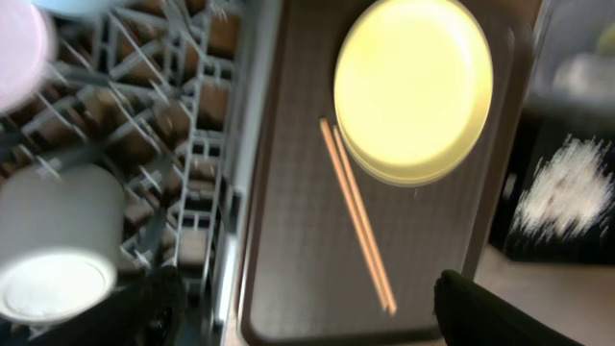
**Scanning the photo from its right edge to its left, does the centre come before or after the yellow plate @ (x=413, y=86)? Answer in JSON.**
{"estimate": "after"}

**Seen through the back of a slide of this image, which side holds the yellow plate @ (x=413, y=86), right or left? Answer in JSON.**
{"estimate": "left"}

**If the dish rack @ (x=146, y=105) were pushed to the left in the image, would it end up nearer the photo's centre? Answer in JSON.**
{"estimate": "no"}

